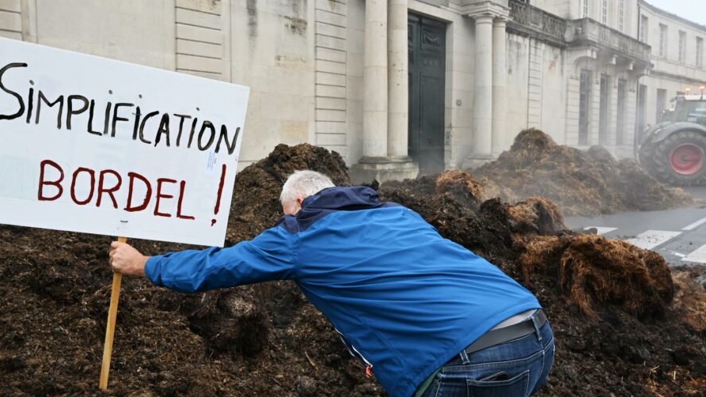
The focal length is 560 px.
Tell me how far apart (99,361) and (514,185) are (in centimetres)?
1196

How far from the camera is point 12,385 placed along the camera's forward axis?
104 inches

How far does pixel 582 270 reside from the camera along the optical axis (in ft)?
16.4

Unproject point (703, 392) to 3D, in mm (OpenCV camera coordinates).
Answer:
(2509, 1392, 4052)

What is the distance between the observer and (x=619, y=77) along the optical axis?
29.7m

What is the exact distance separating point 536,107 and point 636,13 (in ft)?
53.2

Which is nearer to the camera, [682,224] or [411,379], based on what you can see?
[411,379]

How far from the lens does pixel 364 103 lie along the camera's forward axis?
13.5 metres

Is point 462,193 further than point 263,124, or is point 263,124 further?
point 263,124

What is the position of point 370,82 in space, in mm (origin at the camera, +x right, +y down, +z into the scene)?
(418, -2740, 13220)

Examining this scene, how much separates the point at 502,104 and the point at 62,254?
660 inches

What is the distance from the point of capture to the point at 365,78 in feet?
43.7

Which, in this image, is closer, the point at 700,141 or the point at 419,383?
the point at 419,383

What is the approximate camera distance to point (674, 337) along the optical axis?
4.82 meters

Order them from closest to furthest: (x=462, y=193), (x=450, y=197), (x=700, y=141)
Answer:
(x=450, y=197) → (x=462, y=193) → (x=700, y=141)

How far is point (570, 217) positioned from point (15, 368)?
11.8 meters

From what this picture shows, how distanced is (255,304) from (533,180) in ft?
37.2

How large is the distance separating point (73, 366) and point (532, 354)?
2.28 m

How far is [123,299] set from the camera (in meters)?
3.49

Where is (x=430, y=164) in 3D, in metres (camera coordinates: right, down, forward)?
(2.41, -1.06, 17.32)

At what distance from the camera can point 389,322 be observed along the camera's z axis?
2.09 m

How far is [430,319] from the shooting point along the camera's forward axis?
6.60 feet

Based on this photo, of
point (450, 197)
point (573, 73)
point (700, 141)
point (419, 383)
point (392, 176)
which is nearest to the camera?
point (419, 383)
